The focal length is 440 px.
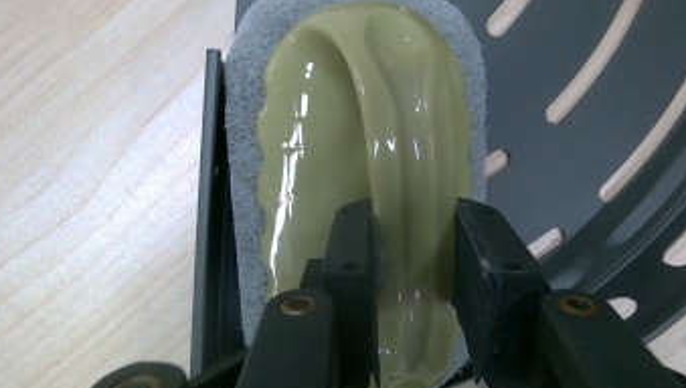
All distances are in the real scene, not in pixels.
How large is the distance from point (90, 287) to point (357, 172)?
110mm

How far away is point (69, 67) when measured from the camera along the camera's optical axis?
0.487 ft

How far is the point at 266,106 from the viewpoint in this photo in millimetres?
119

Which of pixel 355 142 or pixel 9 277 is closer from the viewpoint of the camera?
pixel 355 142

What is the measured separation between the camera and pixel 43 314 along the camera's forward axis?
15.8 centimetres

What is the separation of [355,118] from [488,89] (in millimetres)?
78

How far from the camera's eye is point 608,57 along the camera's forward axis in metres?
0.165

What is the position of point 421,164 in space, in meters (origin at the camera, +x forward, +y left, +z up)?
(0.098, -0.018, 0.007)

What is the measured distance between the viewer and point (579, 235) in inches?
6.80

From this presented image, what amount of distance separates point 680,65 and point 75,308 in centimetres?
24.8

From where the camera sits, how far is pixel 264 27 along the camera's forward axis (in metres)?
0.123

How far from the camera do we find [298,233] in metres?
0.121

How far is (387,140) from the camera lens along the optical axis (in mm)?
96

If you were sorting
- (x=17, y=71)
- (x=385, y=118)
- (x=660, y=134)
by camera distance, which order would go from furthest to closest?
(x=660, y=134) → (x=17, y=71) → (x=385, y=118)

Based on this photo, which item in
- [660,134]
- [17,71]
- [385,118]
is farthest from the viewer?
[660,134]

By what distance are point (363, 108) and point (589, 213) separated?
12.5 cm

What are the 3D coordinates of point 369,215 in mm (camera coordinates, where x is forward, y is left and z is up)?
(95, -6, -5)

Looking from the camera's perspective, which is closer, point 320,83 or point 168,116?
point 320,83

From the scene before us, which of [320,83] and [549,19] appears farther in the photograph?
[549,19]

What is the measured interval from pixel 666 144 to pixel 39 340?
0.821ft

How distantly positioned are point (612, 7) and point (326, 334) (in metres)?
0.171

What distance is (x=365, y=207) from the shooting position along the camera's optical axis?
99mm

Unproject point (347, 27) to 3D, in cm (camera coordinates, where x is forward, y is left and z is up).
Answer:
(9.9, -0.1, 3.7)
